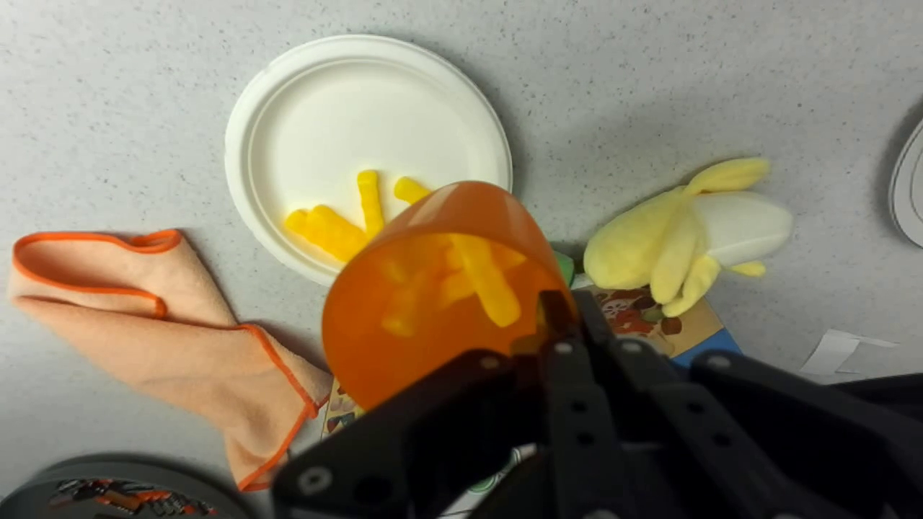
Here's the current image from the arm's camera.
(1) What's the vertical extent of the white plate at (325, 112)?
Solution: Its top is 20 millimetres up.
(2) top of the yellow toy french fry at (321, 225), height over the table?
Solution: It reaches 16 millimetres.
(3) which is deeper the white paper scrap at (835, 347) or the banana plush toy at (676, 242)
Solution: It's the white paper scrap.
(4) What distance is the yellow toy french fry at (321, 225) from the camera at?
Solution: Close to 351 millimetres.
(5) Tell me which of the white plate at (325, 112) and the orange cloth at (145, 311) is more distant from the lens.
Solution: Probably the orange cloth.
